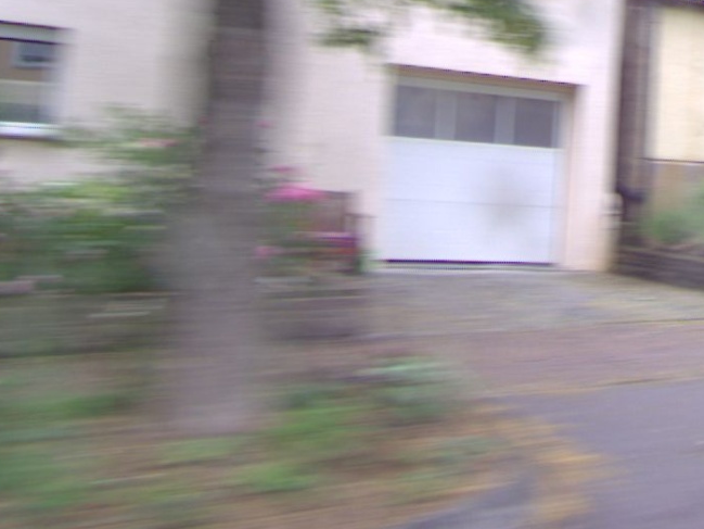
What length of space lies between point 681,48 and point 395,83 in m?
3.92

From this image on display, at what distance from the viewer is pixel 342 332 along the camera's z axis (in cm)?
842

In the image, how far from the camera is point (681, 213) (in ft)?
41.1

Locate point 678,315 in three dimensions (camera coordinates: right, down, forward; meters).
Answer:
(2.84, 0.46, 9.16)

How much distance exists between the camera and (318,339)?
8327 millimetres

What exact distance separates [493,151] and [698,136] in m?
2.91

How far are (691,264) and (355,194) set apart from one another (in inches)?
155

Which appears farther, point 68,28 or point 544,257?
point 544,257

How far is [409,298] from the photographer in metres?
10.1

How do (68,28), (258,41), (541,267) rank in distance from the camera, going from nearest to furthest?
(258,41)
(68,28)
(541,267)

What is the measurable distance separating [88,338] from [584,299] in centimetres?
446

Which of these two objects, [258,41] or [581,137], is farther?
[581,137]

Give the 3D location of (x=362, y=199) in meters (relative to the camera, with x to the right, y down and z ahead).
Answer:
(0.14, -0.73, 12.70)

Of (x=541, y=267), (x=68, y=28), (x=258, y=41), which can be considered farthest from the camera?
(x=541, y=267)

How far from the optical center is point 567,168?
13.5 metres

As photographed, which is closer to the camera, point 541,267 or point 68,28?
point 68,28

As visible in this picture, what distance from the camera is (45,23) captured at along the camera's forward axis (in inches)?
459

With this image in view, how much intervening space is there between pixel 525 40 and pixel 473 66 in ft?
22.8

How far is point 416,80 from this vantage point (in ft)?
42.8

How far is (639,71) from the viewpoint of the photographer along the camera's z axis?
44.2 ft

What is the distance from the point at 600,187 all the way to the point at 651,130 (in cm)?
105

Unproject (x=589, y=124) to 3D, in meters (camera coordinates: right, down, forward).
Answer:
(2.98, -1.70, 13.36)

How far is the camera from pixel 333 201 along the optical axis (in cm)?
1255
